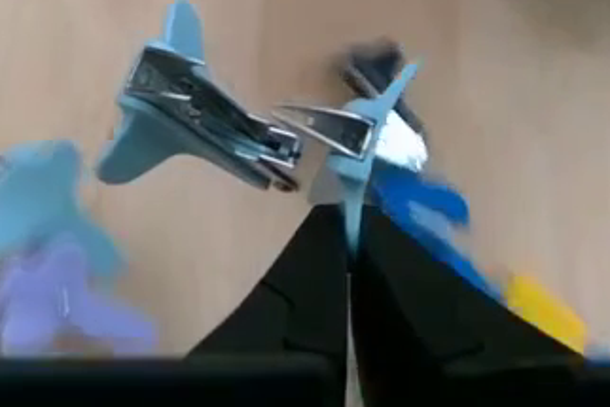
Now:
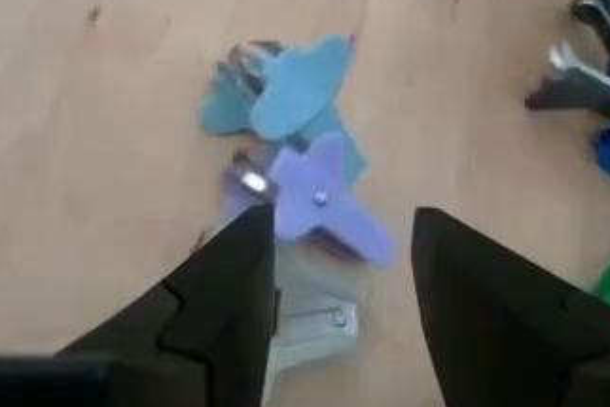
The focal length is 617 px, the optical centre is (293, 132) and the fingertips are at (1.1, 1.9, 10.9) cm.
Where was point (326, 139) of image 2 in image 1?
[63, 251]
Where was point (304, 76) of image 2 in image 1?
[28, 188]
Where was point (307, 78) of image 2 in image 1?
[33, 189]
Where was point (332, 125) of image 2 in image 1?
[78, 227]
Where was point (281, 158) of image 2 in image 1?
[12, 274]
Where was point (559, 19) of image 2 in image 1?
[326, 82]
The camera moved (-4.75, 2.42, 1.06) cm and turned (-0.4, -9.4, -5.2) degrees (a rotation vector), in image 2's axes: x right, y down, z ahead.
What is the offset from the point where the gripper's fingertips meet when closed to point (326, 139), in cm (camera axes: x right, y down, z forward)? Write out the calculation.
Match in image 1: (63, 251)
Lens distortion: small
Without the rotation = (63, 251) rotated by (0.4, 9.4, 5.2) degrees = (164, 225)
Disparity in x = 164 − 326 = -162 px
Pixels from centre = 164 − 293 = -129 px
Depth = (focal length × move right − pixels from centre × move ahead) ÷ disparity = (617 × (-4.75) − (-129) × 1.06) ÷ (-162) = (-2930.75 − (-136.74)) ÷ (-162) = -2794.01 ÷ (-162) = 17.2 cm
Right of the camera = (x − centre x) × depth ÷ focal length = (326 − 293) × 17.2 ÷ 617 = 0.9 cm
Down from the camera = (y − centre y) × depth ÷ focal length = (139 − 132) × 17.2 ÷ 617 = 0.2 cm
From the fingertips = (right, down, depth) − fingertips = (0.9, 0.2, 17.2) − (1.1, 1.9, 10.9) = (-0.2, -1.7, 6.3) cm
Would closing now pinch that exact spot? no
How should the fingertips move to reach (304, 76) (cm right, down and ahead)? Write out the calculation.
Match in image 1: (28, 188)
Lens distortion: small
Without the rotation = (28, 188) rotated by (0.4, 9.4, 5.2) degrees = (137, 162)
Disparity in x = 137 − 304 = -167 px
Pixels from centre = 137 − 293 = -156 px
Depth = (focal length × move right − pixels from centre × move ahead) ÷ disparity = (617 × (-4.75) − (-156) × 1.06) ÷ (-167) = (-2930.75 − (-165.36)) ÷ (-167) = -2765.39 ÷ (-167) = 16.6 cm
Right of the camera = (x − centre x) × depth ÷ focal length = (304 − 293) × 16.6 ÷ 617 = 0.3 cm
Down from the camera = (y − centre y) × depth ÷ focal length = (76 − 132) × 16.6 ÷ 617 = -1.5 cm
From the fingertips = (right, down, depth) − fingertips = (0.3, -1.5, 16.6) − (1.1, 1.9, 10.9) = (-0.8, -3.4, 5.7) cm
Would closing now pinch that exact spot? no
